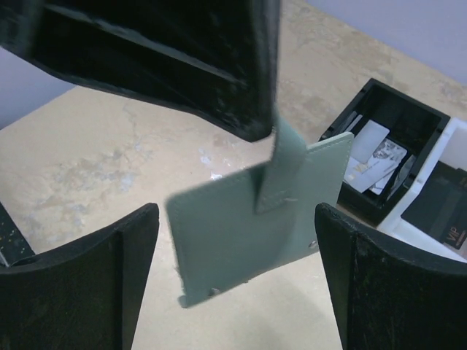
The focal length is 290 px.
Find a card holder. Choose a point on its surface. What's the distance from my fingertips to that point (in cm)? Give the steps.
Where the fingertips would meet: pixel (236, 209), depth ~ 15.0 cm
Card holder: pixel (242, 225), depth ~ 14.2 cm
Ahead = object depth - fingertip depth = 14.2 - 15.0 = -0.8 cm
Right of the fingertips ~ 0.3 cm
Down from the fingertips ~ 0.7 cm
Straight-line distance = sqrt(ahead**2 + right**2 + down**2) = sqrt((-0.8)**2 + 0.3**2 + 0.7**2) = 1.1 cm
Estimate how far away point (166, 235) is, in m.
0.387
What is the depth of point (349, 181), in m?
0.404
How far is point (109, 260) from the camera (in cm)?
9.3
